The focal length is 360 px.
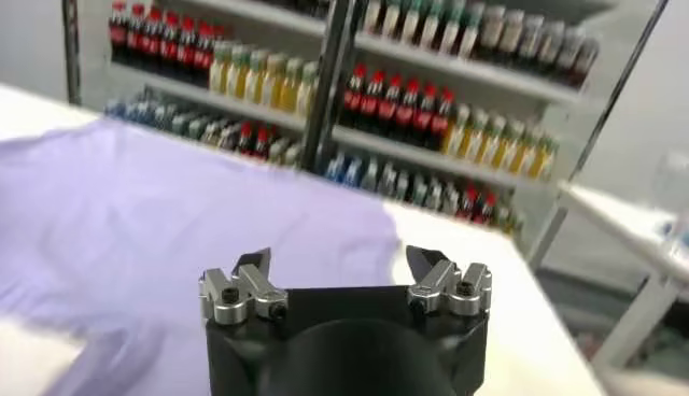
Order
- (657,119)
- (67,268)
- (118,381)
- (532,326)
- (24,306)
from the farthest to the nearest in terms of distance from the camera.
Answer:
1. (657,119)
2. (532,326)
3. (67,268)
4. (24,306)
5. (118,381)

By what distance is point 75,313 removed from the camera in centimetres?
24.7

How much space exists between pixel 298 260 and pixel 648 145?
2336mm

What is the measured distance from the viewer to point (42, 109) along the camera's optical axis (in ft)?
1.627

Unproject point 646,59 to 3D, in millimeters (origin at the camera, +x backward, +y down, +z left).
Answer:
(-1725, -694, -1451)

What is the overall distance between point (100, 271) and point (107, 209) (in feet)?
0.296

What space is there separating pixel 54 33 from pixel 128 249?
8.535 feet

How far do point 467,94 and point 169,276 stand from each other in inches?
47.57

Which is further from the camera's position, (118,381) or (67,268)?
(67,268)

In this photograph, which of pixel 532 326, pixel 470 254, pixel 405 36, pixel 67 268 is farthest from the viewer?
pixel 405 36

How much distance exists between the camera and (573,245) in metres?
1.824

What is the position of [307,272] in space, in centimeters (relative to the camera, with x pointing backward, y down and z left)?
(-33.3, 6.6, 3.8)

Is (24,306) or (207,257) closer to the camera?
(24,306)

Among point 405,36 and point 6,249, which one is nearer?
point 6,249

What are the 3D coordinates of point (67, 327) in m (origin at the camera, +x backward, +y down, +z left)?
(-0.237, 0.084, 0.188)

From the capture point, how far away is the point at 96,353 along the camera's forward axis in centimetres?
22.7

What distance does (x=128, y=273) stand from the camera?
0.287 m

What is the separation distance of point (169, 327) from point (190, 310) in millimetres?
19

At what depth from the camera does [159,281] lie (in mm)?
287

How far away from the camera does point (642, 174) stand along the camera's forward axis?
2.008 meters

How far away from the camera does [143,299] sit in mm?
269

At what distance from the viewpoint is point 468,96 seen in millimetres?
1265

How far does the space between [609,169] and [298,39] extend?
6.133 feet
